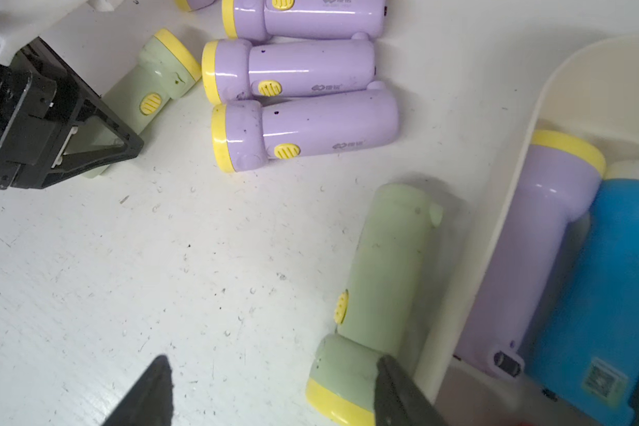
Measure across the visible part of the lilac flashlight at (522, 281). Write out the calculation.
True span ≈ 11.8 cm
Edges: (489, 374), (574, 139)
Span in pixels = √((574 - 489)² + (374 - 139)²) = 250 px
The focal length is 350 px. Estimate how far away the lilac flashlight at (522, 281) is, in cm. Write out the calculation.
Distance = focal length · true span / span in pixels = 350 · 11.8 / 250 = 16.5 cm
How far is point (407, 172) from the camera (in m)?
0.238
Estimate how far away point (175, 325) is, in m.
0.234
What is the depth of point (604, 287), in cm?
16.7
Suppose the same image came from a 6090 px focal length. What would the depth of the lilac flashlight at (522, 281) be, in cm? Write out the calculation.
Distance = focal length · true span / span in pixels = 6090 · 11.8 / 250 = 287.4 cm
